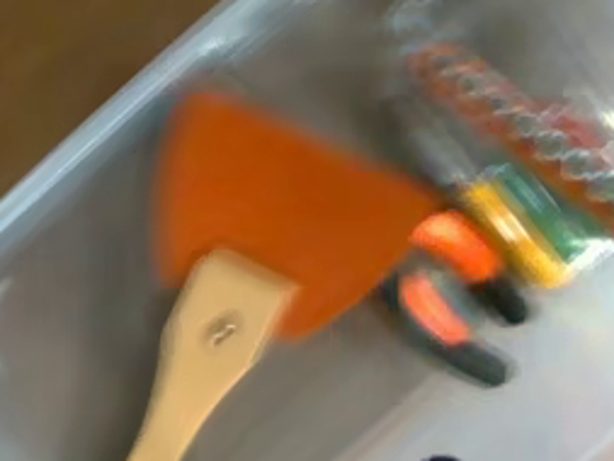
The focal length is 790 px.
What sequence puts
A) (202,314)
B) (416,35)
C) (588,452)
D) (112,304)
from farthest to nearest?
(588,452) > (416,35) > (112,304) > (202,314)

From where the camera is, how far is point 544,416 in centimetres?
36.7

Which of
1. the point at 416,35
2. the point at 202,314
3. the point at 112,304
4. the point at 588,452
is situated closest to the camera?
the point at 202,314

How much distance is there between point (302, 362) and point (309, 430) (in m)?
0.029

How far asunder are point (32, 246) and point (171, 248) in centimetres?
5.9

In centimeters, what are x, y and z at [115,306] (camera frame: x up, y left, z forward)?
(-3.1, 7.8, 31.0)

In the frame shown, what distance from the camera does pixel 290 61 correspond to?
32.2cm

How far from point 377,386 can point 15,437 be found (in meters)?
0.152

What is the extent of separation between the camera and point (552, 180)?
313mm

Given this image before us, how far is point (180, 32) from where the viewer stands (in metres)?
0.310

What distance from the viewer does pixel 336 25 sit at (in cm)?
32.6

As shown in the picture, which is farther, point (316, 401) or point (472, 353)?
point (316, 401)

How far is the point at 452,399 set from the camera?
0.354m

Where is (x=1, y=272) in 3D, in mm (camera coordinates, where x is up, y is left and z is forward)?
(-17, 120, 296)

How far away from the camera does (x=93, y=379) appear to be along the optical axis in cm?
31.0

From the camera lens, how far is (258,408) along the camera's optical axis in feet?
1.085

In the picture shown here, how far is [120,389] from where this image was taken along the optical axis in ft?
1.029

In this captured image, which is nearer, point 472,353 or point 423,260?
point 472,353

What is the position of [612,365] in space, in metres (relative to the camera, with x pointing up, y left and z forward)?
(-0.059, -0.132, 0.374)

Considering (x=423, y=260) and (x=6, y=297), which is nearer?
(x=6, y=297)

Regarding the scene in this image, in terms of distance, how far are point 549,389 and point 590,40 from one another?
152 millimetres

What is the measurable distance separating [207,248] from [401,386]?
113mm

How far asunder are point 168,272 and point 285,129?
67mm
